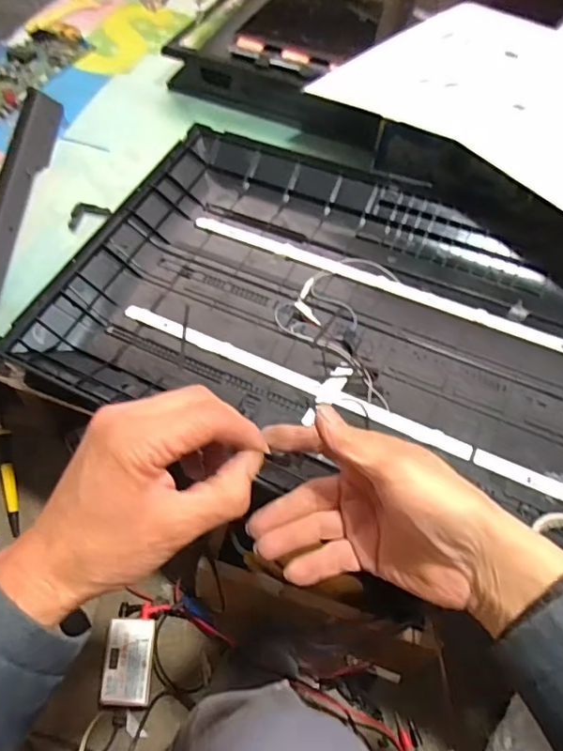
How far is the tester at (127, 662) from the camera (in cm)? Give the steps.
Endpoints: (131, 618), (123, 707)
Real span ≈ 11.1 cm
Span in pixels = √((131 − 123)² + (707 − 618)²) = 89 px
Focal length ≈ 550 px
Depth = focal length × real span / span in pixels = 550 × 11.1 / 89 = 68.6 cm
